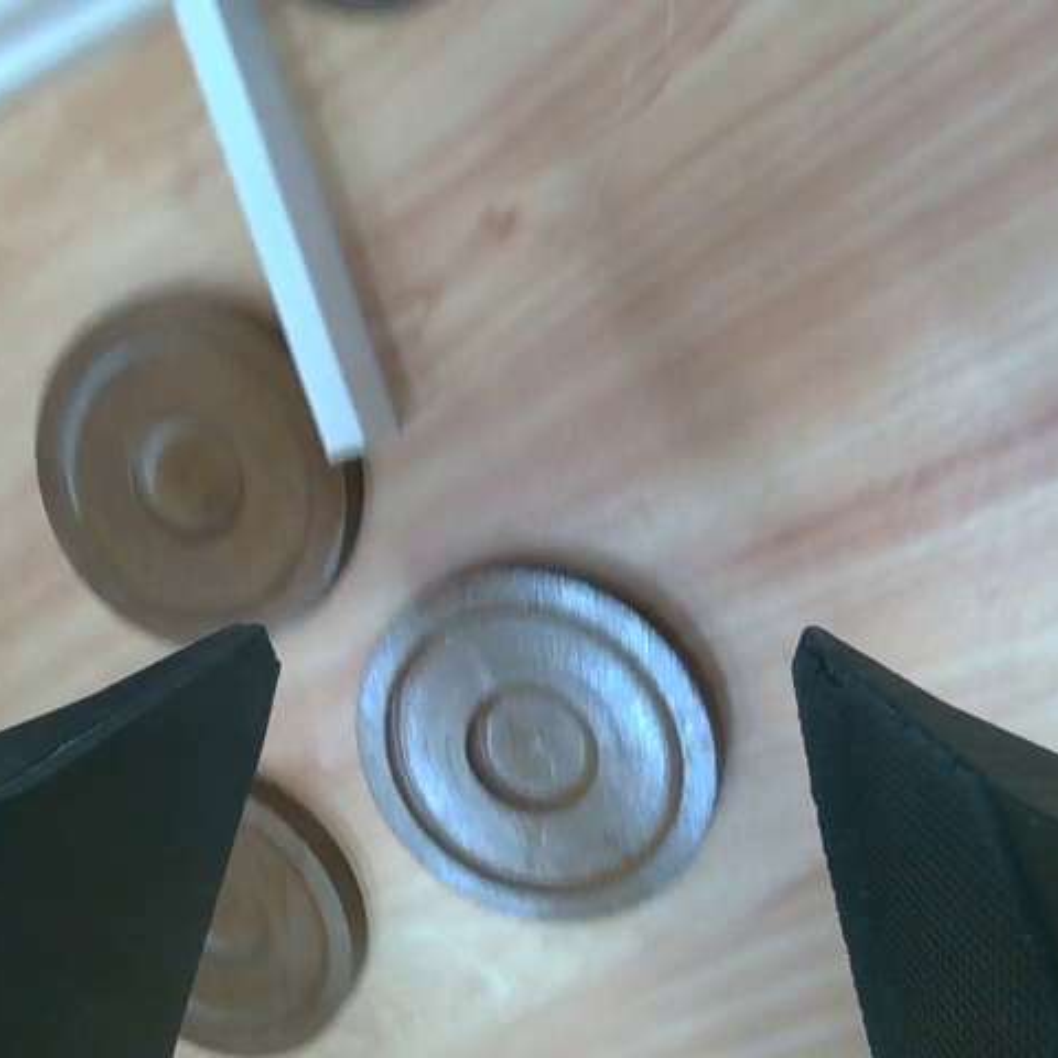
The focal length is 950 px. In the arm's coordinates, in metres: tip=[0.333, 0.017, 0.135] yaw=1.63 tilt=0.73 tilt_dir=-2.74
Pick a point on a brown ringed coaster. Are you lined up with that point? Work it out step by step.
Brown ringed coaster: pixel (532, 728)
Where the gripper would land if lowered vertically: (665, 520)
Error right in the image: about -0.036 m
Error up in the image: about -0.062 m
Image right, in the arm's axes = (cos(yaw), sin(yaw)) = (cos(1.63), sin(1.63)) = (-0.059, 0.998)
Image up, in the arm's axes = (-sin(yaw), cos(yaw)) = (-0.998, -0.059)
Move = error right * image right + error up * image up = -0.036 * (-0.059, 0.998) + (-0.062) * (-0.998, -0.059) = (0.064, -0.032) m
New position = tip + move = (0.333, 0.017) + (0.064, -0.032) = (0.397, -0.015) m
Distance to move = sqrt(0.064^2 + (-0.032)^2) = 0.072 m
Lined up (within 0.02 m)? 0.072 >= 0.02, so no
